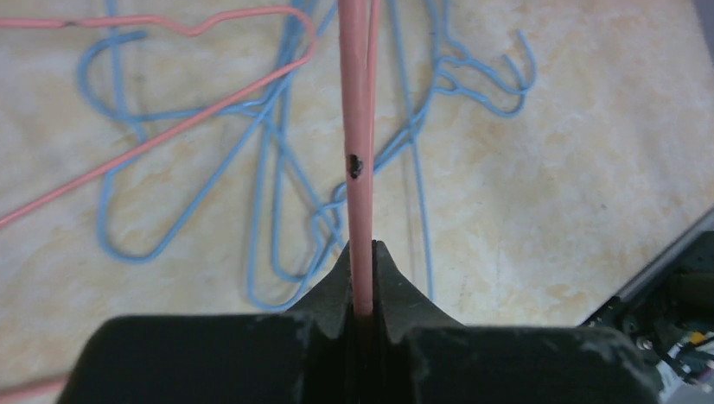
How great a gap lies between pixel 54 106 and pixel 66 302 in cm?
11.3

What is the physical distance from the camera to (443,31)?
319 millimetres

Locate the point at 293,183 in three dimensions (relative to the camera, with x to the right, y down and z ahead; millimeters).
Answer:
(-45, -13, 265)

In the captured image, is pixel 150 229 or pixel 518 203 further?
pixel 518 203

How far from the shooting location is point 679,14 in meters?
0.450

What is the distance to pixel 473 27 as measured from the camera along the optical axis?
33.2 centimetres

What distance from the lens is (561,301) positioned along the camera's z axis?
1.139 ft

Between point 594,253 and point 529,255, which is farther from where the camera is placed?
point 594,253

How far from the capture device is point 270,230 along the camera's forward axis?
0.257 metres

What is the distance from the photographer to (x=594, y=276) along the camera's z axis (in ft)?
1.198

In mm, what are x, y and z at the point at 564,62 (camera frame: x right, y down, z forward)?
(211, -142, 371)

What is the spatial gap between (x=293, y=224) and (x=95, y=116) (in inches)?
5.34

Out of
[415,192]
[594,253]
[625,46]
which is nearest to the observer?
[415,192]

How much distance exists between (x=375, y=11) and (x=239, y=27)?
0.108 m

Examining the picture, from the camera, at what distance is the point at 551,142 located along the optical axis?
1.168 ft

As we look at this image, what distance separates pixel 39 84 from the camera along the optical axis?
0.216m

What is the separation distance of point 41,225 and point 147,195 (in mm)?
55

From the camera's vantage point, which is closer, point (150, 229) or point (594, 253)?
point (150, 229)

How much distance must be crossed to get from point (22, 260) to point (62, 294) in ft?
0.090

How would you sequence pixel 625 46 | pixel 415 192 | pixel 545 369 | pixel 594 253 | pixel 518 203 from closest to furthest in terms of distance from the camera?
pixel 545 369
pixel 415 192
pixel 518 203
pixel 594 253
pixel 625 46

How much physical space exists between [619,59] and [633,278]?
24.1 cm

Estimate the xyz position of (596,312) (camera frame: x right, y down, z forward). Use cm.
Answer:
(24.0, 11.0, 36.4)

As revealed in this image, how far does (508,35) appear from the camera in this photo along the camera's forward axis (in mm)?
346
